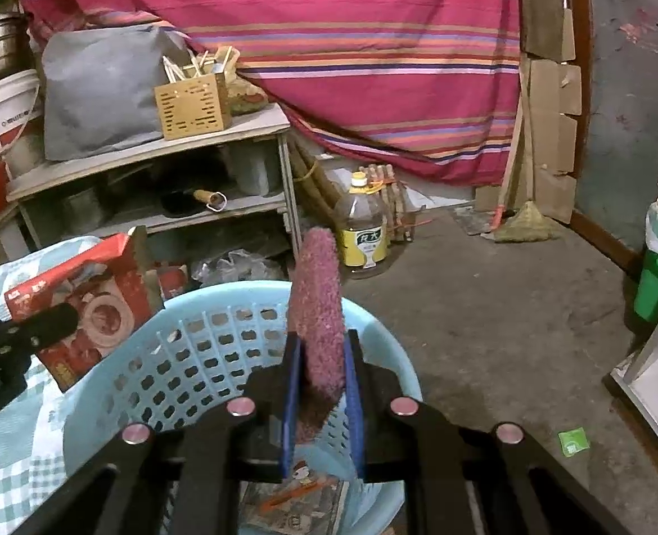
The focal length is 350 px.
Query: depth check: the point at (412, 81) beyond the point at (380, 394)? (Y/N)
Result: Y.
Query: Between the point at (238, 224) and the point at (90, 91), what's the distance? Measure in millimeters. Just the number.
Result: 593
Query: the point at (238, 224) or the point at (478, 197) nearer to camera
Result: point at (238, 224)
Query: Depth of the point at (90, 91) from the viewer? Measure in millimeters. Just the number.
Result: 613
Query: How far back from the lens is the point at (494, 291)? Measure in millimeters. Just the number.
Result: 1027
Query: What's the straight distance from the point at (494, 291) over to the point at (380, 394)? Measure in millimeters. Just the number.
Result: 1076
